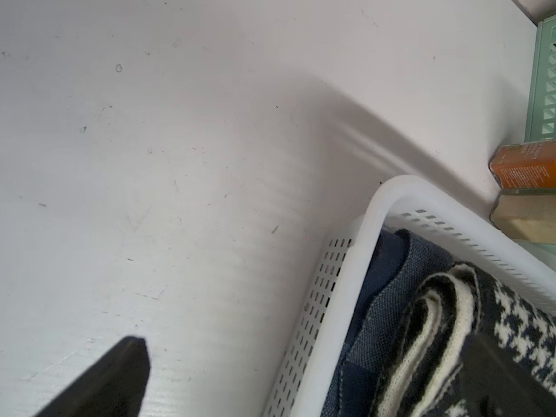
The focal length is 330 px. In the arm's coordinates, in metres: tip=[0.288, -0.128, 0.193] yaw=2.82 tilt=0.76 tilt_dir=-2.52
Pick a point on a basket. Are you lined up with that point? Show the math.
Basket: pixel (409, 204)
Going straight down, the gripper lands at: (189, 258)
Gap right in the picture ≈ 0.143 m
Gap up in the picture ≈ 0.037 m
Picture right, in the arm's axes = (cos(yaw), sin(yaw)) = (cos(2.82), sin(2.82)) = (-0.949, 0.316)
Picture up, in the arm's axes = (-sin(yaw), cos(yaw)) = (-0.316, -0.949)
Move = gap right · picture right + gap up · picture up = 0.143 · (-0.949, 0.316) + 0.037 · (-0.316, -0.949) = (-0.147, 0.010) m
Target = tip + move = (0.288, -0.128) + (-0.147, 0.010) = (0.141, -0.118) m
Distance to move = √((-0.147)² + 0.010²) = 0.147 m
Lined up (within 0.02 m)? 0.147 ≥ 0.02, so no
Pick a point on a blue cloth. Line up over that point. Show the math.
Blue cloth: pixel (406, 260)
Going straight down, the gripper lands at: (189, 258)
Gap right in the picture ≈ 0.158 m
Gap up in the picture ≈ -0.005 m
Picture right, in the arm's axes = (cos(yaw), sin(yaw)) = (cos(2.82), sin(2.82)) = (-0.949, 0.316)
Picture up, in the arm's axes = (-sin(yaw), cos(yaw)) = (-0.316, -0.949)
Move = gap right · picture right + gap up · picture up = 0.158 · (-0.949, 0.316) + (-0.005) · (-0.316, -0.949) = (-0.148, 0.055) m
Target = tip + move = (0.288, -0.128) + (-0.148, 0.055) = (0.140, -0.073) m
Distance to move = √((-0.148)² + 0.055²) = 0.158 m
Lined up before the move (within 0.02 m)? 0.158 ≥ 0.02, so no
